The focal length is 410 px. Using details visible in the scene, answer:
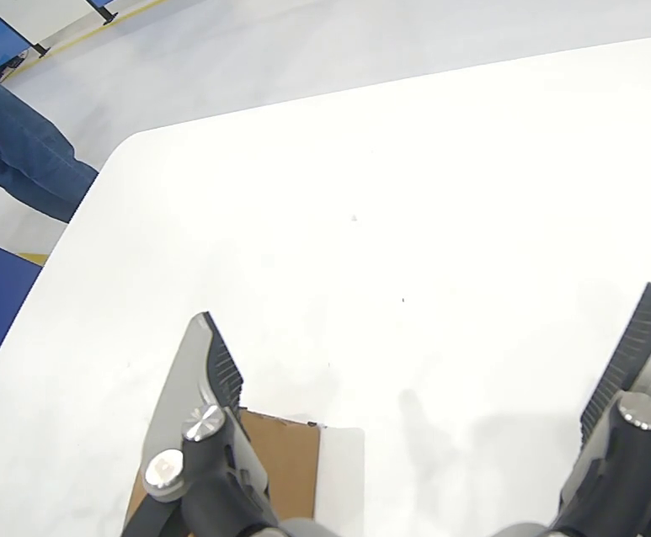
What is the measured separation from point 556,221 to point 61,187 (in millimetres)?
1719

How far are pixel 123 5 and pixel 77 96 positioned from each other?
4.565ft

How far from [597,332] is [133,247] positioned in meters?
0.534

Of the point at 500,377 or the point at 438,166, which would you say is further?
the point at 438,166

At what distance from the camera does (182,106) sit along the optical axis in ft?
8.148

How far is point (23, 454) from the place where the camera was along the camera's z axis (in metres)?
0.471

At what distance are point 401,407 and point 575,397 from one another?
0.371 ft

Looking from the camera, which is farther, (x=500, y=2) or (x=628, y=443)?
(x=500, y=2)

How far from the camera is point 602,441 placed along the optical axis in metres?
0.068

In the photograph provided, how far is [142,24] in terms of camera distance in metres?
3.724

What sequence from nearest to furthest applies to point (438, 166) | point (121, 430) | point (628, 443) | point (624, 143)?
point (628, 443) < point (624, 143) < point (438, 166) < point (121, 430)

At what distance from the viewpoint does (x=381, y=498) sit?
0.824ft

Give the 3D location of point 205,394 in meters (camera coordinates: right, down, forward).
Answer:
(-0.025, 0.027, 0.092)

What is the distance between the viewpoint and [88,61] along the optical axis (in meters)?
3.980

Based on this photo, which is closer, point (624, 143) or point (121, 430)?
point (624, 143)

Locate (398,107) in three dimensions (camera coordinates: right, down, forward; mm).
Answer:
(81, -169, 429)

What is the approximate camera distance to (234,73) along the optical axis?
237.3 cm

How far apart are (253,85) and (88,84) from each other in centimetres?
215.3

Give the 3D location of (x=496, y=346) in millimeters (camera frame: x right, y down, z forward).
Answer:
(118, 53, 259)

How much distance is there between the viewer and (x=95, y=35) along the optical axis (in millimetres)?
4310

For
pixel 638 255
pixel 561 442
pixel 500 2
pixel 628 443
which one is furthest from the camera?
pixel 500 2

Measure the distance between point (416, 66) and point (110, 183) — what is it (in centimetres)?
131.7

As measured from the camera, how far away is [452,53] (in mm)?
1525
